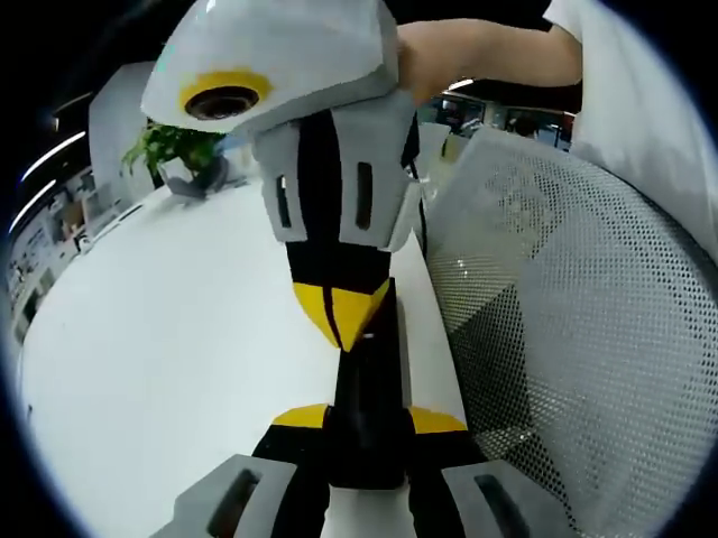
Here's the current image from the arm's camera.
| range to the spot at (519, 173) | 7 inches |
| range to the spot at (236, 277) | 8 inches |
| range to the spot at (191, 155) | 15 inches |
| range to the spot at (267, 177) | 4 inches |
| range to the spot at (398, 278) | 9 inches |
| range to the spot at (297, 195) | 4 inches |
